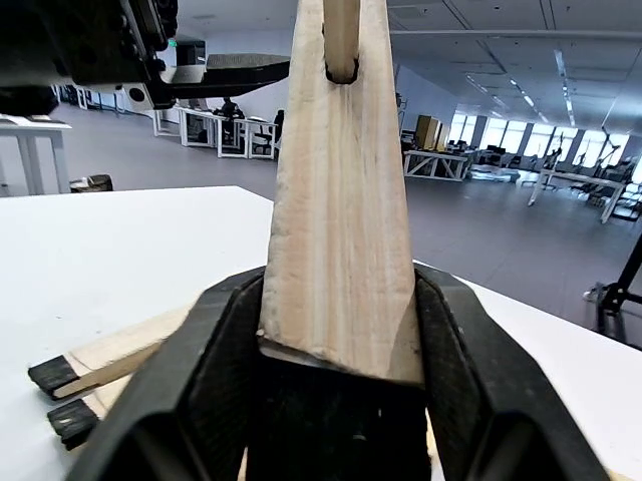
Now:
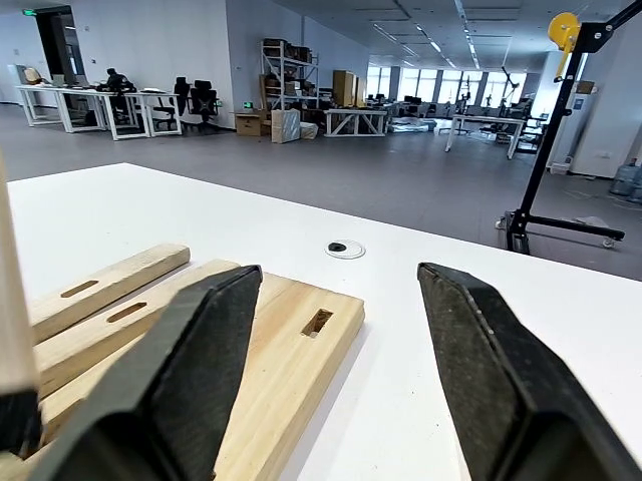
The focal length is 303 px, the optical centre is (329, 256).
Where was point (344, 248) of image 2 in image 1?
hidden
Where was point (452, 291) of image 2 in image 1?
on the gripper
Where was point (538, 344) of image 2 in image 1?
on the gripper
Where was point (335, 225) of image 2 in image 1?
hidden
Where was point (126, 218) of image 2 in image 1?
[235, 239]
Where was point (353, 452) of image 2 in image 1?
out of view
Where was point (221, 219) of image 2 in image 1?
hidden
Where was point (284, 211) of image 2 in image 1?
hidden
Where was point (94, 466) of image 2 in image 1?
on the gripper
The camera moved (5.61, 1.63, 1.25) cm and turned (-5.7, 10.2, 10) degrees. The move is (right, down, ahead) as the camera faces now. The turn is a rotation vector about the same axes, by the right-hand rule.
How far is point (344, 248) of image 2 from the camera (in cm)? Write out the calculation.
Match in image 1: hidden, so can't triangulate
Depth ≈ 43.4 cm
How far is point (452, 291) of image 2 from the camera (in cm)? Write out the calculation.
Match in image 1: it moves with the camera, so can't triangulate
Depth ≈ 7.5 cm
